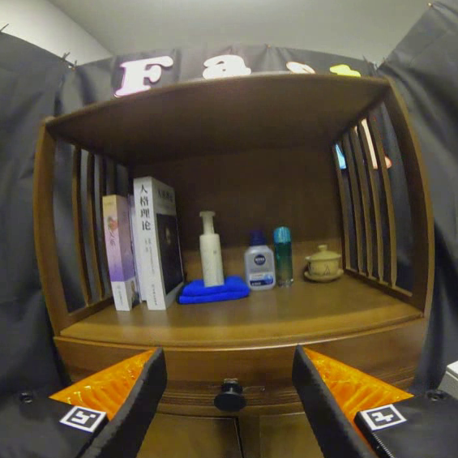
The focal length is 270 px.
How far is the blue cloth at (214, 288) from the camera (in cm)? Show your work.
Real size ≈ 12.9 cm
Endpoints: (180, 293), (248, 285)
Size in pixels = √((248 - 180)² + (293 - 285)²) = 68 px
Depth = focal length · real size / size in pixels = 270 · 12.9 / 68 = 51.2 cm
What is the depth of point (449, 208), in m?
0.782
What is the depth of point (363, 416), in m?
0.064
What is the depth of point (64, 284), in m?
0.807
